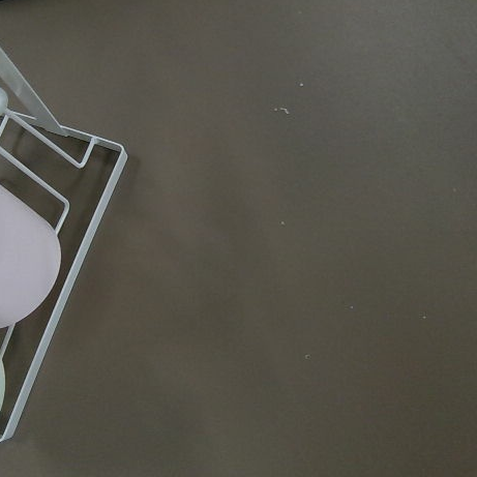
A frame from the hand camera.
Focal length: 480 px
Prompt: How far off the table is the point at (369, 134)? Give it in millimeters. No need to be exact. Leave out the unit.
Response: 0

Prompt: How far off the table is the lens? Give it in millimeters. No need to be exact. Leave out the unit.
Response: 346

